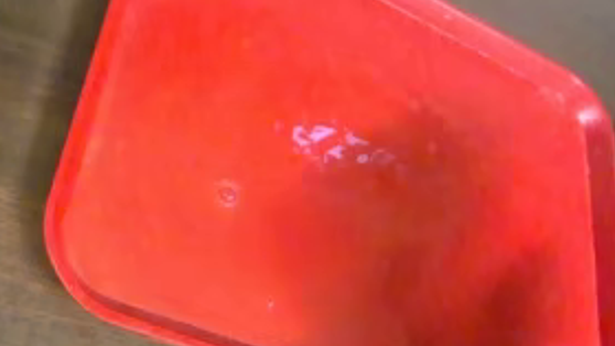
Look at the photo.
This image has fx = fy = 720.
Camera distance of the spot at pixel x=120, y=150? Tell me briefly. Roughly 0.373m from the viewpoint.
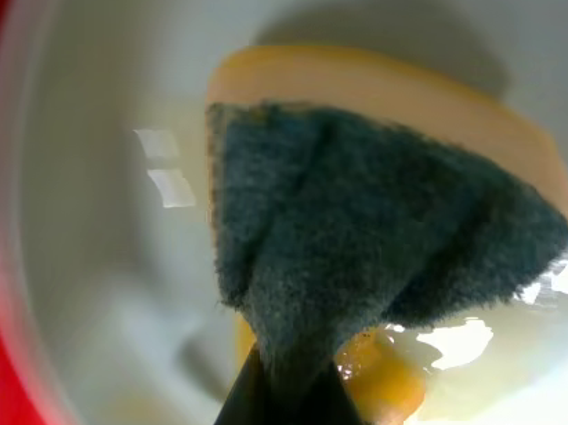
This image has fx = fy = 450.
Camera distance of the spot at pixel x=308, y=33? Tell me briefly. Roughly 0.081m from the viewpoint.
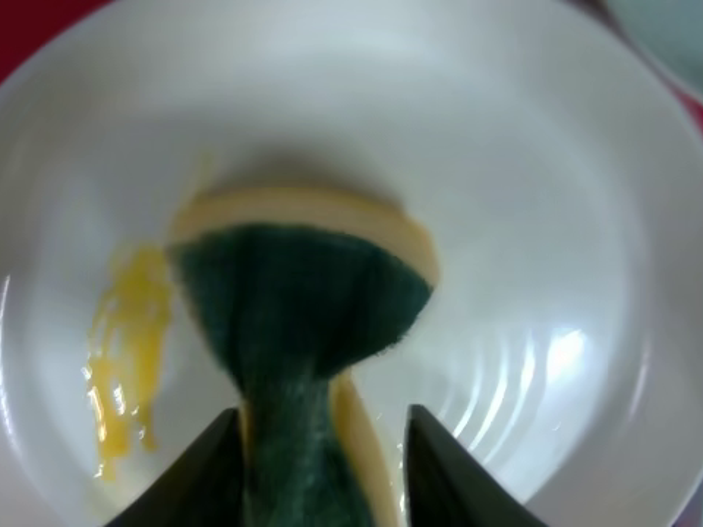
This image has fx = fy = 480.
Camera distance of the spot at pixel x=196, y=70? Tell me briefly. Roughly 0.101m from the viewpoint.
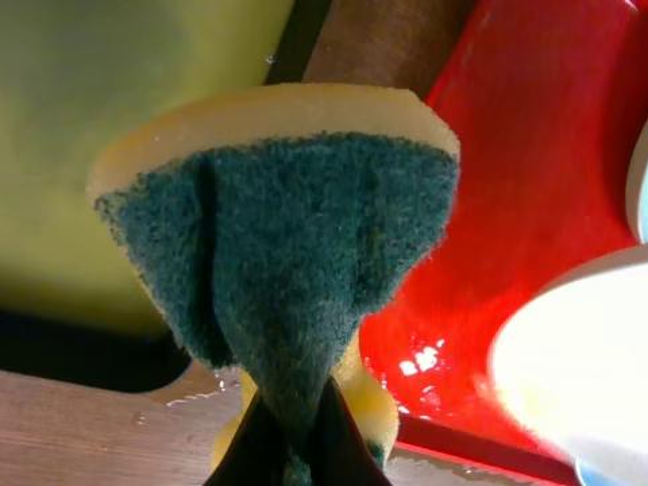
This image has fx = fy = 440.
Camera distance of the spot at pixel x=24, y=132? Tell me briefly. Roughly 0.180m from the viewpoint.
